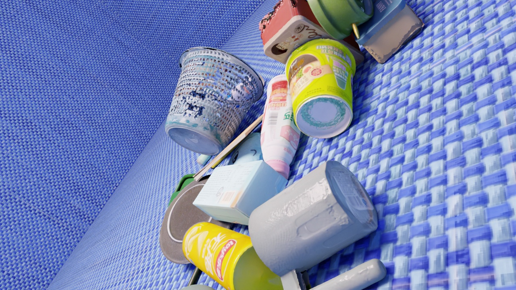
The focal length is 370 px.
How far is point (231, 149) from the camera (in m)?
0.897
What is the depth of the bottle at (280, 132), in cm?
62.0
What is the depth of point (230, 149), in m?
0.749
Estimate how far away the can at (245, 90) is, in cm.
109.8
